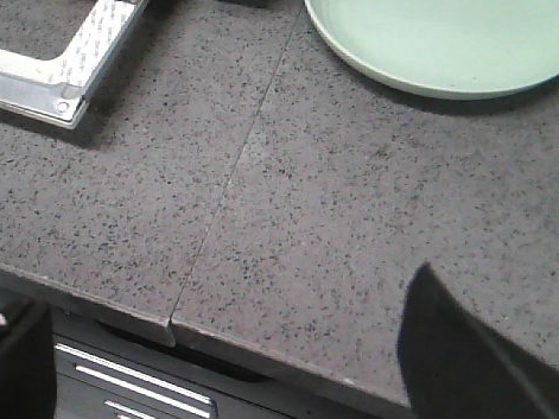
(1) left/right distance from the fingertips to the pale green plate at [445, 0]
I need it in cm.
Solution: right: 16.7 cm
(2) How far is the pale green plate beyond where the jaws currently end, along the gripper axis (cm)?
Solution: 35.4 cm
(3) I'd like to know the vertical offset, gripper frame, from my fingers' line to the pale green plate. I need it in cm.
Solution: up: 4.0 cm
